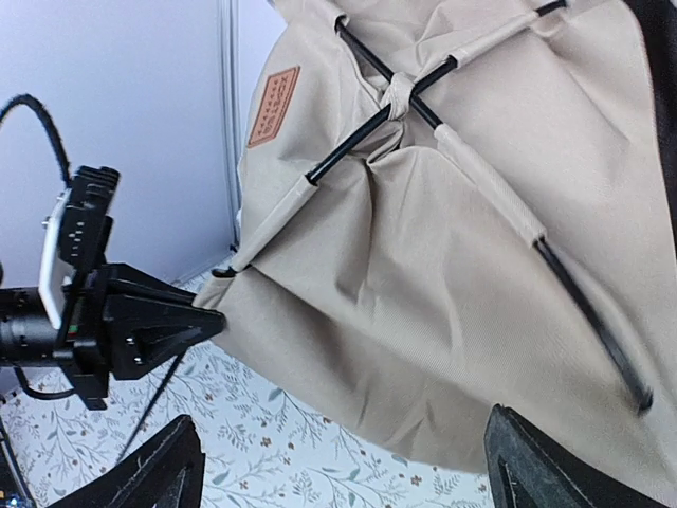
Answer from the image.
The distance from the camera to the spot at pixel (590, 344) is 13 cm.
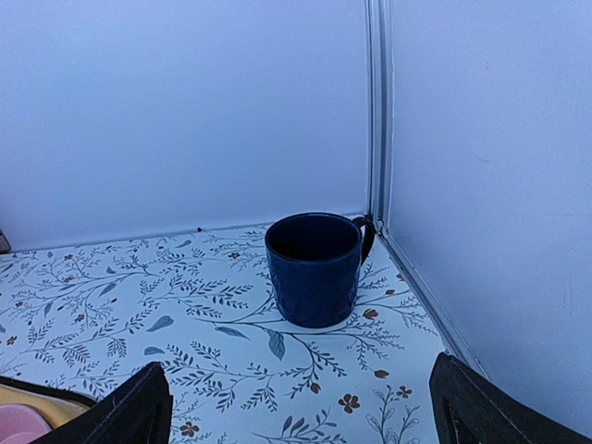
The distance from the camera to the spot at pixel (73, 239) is 49 cm.
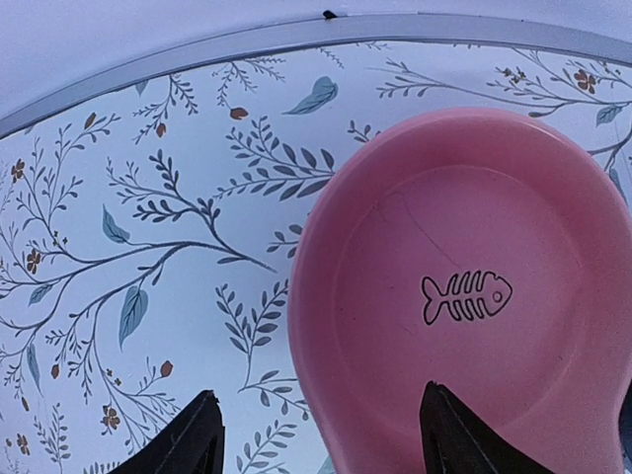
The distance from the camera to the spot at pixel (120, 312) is 14 cm.
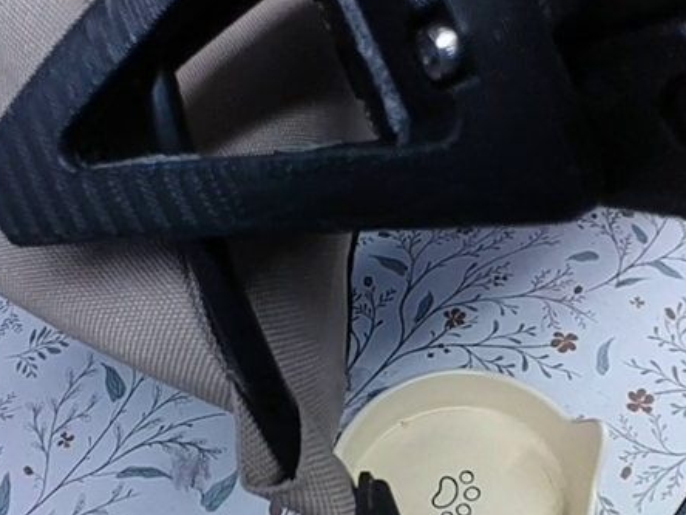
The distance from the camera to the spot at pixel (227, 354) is 8 cm.
